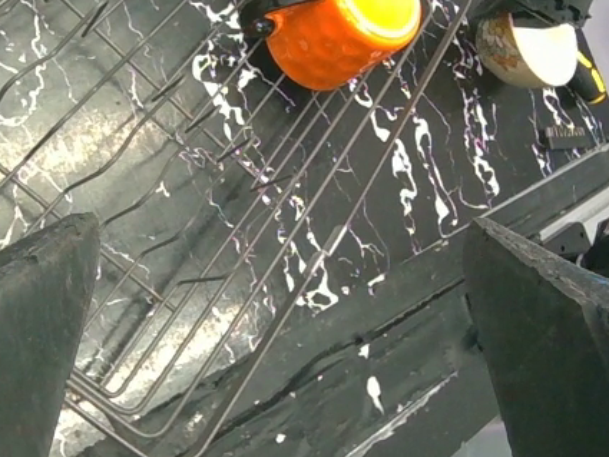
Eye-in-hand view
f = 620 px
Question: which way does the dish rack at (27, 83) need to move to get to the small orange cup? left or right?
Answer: Right.

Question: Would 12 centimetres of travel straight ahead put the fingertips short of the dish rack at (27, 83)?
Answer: Yes.

